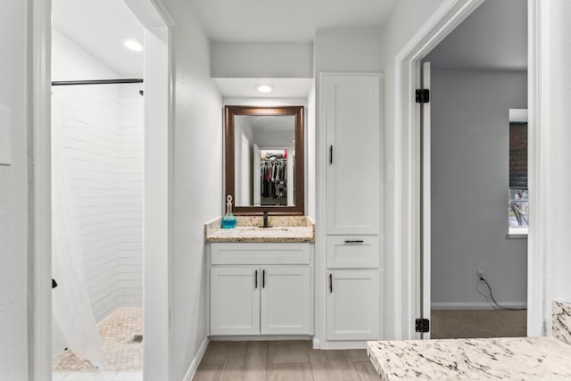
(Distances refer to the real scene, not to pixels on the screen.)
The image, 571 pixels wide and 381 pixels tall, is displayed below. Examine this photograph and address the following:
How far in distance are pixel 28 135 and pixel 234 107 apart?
8.73 ft

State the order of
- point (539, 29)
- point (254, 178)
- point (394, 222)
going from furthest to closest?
1. point (254, 178)
2. point (394, 222)
3. point (539, 29)

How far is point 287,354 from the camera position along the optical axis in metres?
2.46

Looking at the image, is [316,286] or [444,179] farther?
[444,179]

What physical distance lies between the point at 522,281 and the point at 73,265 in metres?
4.14

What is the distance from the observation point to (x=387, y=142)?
8.07 ft

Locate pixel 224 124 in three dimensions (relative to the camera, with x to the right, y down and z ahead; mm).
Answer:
(-632, -682, 3320)

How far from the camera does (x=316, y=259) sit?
2.60 metres

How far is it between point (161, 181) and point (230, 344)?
1.64 m

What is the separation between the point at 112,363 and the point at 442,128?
3629 millimetres

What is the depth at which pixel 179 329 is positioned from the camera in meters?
1.91

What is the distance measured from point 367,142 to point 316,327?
1.53 m

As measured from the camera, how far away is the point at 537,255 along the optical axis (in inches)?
39.6

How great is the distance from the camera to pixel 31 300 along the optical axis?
2.57ft

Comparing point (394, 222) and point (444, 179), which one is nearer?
point (394, 222)

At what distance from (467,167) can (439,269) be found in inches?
44.2

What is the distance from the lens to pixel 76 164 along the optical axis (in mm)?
2646

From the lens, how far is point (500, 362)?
2.49 ft

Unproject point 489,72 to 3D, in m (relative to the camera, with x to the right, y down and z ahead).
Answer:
(2.17, -1.25, 3.42)

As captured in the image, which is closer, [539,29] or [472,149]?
[539,29]

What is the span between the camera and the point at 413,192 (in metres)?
2.13

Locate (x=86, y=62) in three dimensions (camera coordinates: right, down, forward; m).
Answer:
(-1.68, -1.08, 2.71)

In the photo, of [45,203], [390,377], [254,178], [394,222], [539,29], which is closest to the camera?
[390,377]
